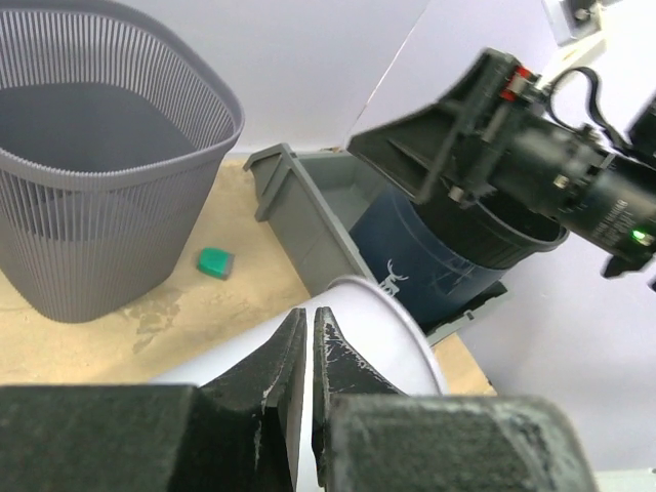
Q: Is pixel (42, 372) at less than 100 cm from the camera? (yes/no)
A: Yes
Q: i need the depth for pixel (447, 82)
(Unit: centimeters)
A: Looks like 79.5 cm.
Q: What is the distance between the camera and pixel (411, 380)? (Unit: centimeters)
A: Close to 37.9 cm.
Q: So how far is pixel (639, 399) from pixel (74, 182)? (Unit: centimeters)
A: About 82.3 cm.
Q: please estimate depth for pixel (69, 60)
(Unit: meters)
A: About 0.465 m.
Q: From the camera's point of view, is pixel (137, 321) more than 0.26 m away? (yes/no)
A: Yes
